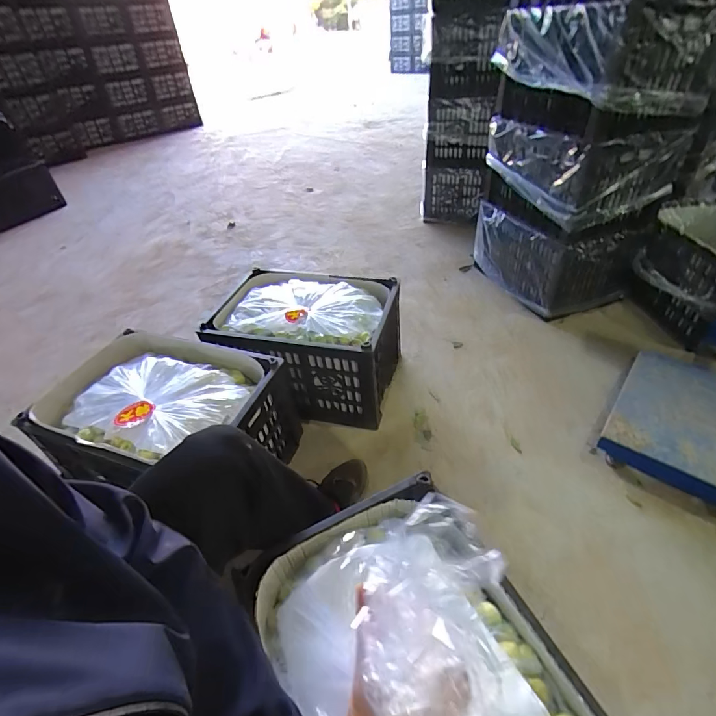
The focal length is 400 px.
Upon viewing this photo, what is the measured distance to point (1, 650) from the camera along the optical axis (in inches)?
6.59

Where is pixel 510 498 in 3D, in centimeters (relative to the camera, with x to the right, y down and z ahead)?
(36.9, 34.1, 96.4)

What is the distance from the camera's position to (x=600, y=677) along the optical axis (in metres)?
0.691

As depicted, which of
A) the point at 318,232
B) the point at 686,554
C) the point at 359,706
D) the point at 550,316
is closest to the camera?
the point at 359,706

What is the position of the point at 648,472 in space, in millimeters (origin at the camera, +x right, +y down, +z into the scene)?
(656, 258, 900)

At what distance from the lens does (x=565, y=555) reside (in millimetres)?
847

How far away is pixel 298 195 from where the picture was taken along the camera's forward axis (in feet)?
8.781

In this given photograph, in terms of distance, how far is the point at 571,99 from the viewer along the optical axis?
3.551ft

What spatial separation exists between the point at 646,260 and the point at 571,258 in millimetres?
265

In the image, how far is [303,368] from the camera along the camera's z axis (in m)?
1.038

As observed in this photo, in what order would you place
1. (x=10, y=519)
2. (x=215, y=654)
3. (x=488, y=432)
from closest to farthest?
(x=10, y=519), (x=215, y=654), (x=488, y=432)

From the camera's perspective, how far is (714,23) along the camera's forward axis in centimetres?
93.2

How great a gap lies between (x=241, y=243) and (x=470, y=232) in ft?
4.000

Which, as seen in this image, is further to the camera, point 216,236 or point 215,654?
point 216,236

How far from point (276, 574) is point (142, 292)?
1.654m

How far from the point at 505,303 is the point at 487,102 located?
85.8cm

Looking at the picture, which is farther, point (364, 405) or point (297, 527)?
point (364, 405)

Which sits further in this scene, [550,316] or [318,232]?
[318,232]

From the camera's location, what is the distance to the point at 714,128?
1.297m

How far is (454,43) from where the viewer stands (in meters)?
1.552

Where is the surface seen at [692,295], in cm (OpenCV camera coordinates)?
(99.5, -18.7, 118.4)

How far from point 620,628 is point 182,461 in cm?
83.1

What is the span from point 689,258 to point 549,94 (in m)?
0.645
